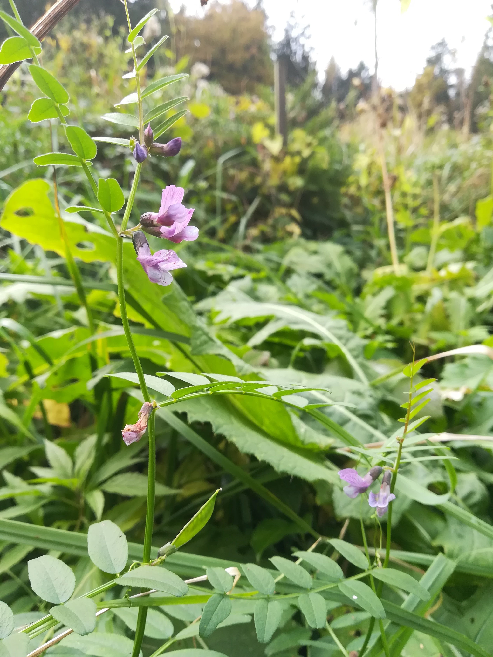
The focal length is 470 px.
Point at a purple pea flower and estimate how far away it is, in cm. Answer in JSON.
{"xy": [171, 218], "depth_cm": 12.7}
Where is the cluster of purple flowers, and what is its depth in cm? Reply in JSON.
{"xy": [365, 483], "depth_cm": 16.5}
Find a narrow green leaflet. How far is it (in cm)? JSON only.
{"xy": [155, 580], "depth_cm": 12.0}
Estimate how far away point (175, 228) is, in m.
0.129
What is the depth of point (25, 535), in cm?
17.3
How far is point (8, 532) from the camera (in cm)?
17.2
